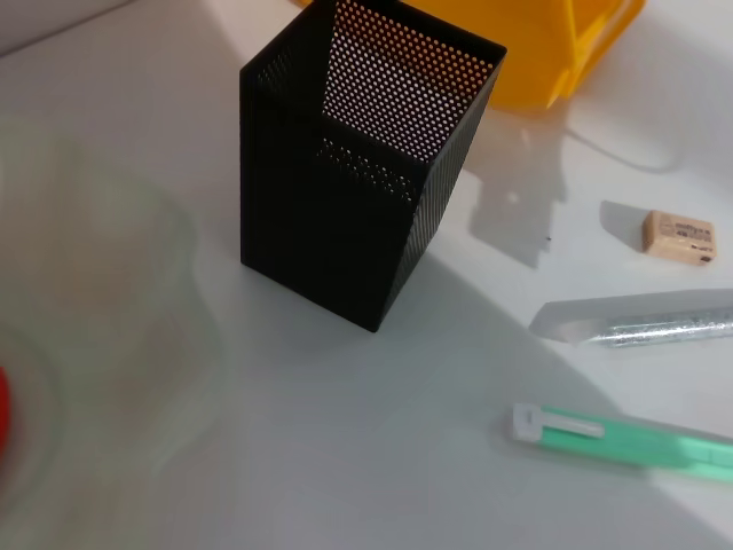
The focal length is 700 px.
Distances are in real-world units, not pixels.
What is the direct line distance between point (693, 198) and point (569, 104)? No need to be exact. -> 9 cm
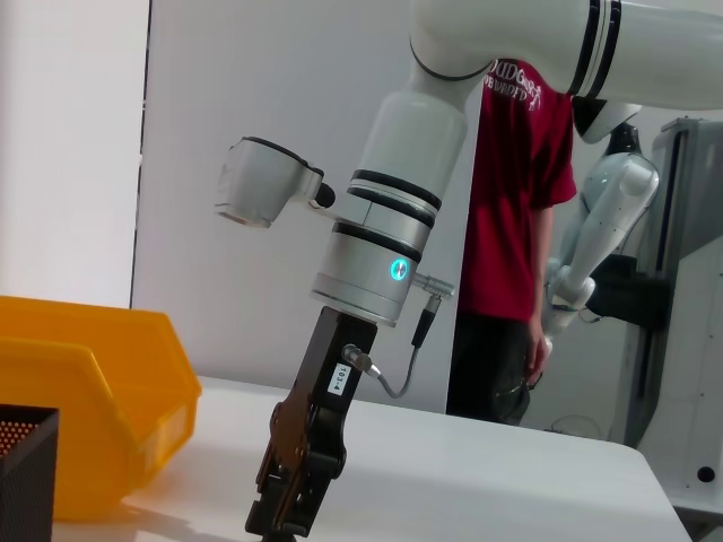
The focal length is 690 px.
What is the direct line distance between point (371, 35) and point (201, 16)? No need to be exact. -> 21 cm
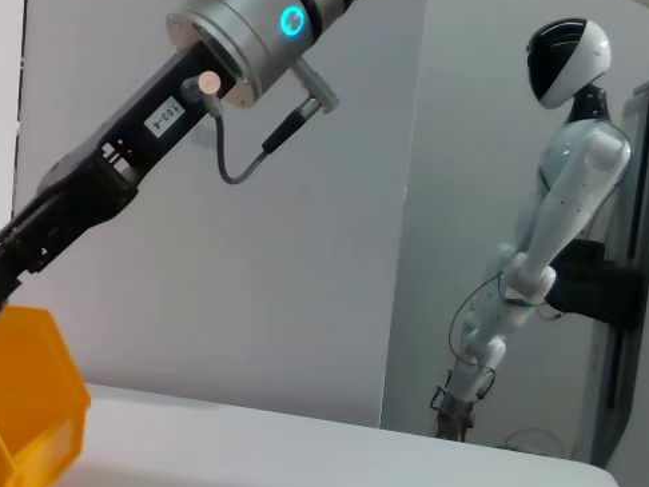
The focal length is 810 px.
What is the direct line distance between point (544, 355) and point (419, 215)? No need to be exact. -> 53 cm
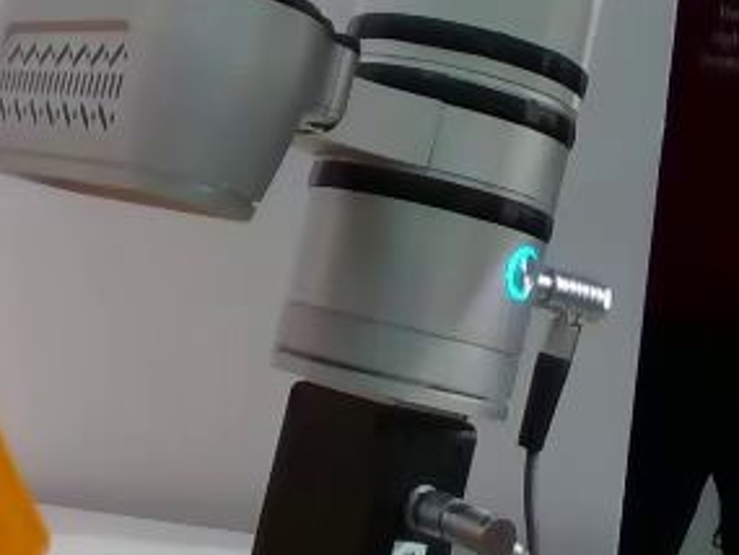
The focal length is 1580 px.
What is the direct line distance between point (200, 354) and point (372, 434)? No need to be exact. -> 51 cm
